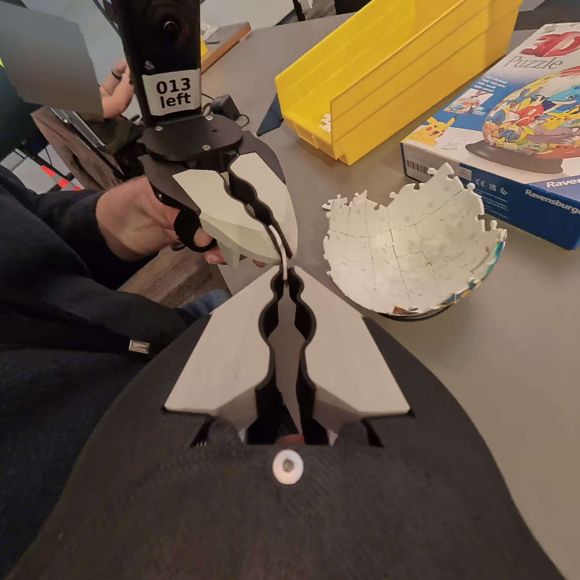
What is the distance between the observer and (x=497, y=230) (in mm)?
184

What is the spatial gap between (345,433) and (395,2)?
66.4 centimetres

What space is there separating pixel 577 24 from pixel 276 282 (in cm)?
42.1

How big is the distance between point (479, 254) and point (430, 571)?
0.718 feet

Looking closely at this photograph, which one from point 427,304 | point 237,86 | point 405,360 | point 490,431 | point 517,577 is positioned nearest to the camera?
point 517,577

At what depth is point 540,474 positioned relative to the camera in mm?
156

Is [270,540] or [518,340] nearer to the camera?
[270,540]

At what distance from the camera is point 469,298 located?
226mm

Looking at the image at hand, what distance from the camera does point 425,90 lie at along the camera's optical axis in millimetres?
359

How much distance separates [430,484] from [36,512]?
18.4 centimetres

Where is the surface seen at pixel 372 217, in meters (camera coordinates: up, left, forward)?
(0.074, -0.085, 0.262)

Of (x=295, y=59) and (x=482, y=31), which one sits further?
(x=295, y=59)

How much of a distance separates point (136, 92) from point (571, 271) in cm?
35.2

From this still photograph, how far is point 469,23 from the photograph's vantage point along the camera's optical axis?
317mm

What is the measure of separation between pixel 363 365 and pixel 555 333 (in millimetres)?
206

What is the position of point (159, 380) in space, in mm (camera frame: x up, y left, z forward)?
(-26, 36, 70)

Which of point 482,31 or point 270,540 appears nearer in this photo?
point 270,540

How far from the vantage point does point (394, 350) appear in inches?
3.20

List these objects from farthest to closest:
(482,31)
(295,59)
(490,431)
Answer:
(295,59)
(482,31)
(490,431)

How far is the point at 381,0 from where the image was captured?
0.432 metres

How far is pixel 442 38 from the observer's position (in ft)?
1.041

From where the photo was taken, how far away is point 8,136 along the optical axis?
2.519 meters

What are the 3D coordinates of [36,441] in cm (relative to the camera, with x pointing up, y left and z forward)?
(-8.5, 14.2, 13.9)
